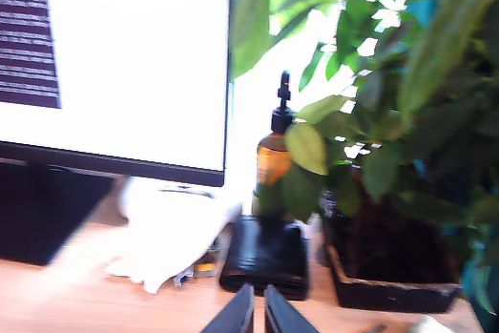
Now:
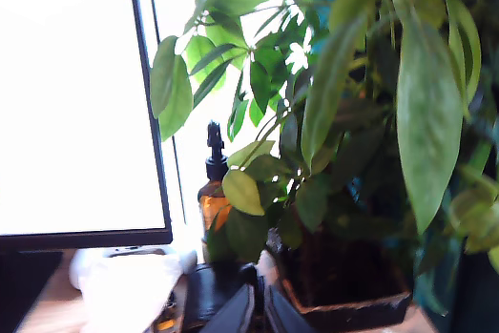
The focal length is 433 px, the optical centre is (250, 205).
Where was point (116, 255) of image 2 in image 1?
[167, 190]
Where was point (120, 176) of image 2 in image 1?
[185, 111]
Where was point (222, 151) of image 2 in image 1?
[288, 103]
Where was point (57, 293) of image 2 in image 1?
[105, 217]
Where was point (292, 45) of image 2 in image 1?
[383, 0]
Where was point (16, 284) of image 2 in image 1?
[68, 202]
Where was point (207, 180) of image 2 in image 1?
[270, 132]
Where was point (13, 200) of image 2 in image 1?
[77, 116]
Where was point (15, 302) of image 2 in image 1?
[65, 219]
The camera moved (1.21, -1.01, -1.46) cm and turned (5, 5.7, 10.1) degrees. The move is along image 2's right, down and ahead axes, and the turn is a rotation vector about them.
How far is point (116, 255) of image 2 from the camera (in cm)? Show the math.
Same point in image 1: (167, 190)
Lens distortion: small
Corrected for the turn = (167, 190) rotated by (-5, -5.7, -10.1) degrees = (123, 247)
Parallax in y = 247 - 255 = -8 px, too small to triangulate
Estimated depth ≈ 49.7 cm
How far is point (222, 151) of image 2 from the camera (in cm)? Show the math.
Same point in image 1: (288, 103)
Lens distortion: small
Corrected for the turn = (288, 103) rotated by (-5, -5.7, -10.1) degrees = (230, 141)
Parallax in y = 141 - 151 = -10 px
Pixels from centre = 141 - 205 = -64 px
Depth = (focal length · move down - pixels from centre · move ahead) / parallax = (433 · (-1.01) - (-64) · (-1.46)) / (-10) = (-437.33 - 93.44) / (-10) = -530.77 / (-10) = 53.1 cm
